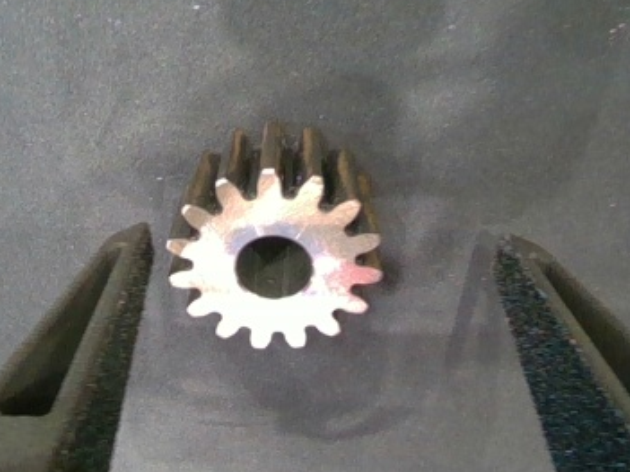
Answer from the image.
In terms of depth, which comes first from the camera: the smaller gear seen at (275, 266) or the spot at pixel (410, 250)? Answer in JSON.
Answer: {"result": "smaller gear seen at (275, 266)"}
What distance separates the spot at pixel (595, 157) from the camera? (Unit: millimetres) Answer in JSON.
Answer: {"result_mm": 130}
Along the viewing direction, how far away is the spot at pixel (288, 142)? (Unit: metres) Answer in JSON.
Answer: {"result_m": 0.123}
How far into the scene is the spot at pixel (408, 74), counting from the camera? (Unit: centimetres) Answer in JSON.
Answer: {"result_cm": 11.8}
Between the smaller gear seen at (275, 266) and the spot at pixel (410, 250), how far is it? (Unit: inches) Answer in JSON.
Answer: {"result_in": 1.5}
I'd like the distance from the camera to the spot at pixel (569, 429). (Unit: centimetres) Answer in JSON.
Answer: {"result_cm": 9.3}
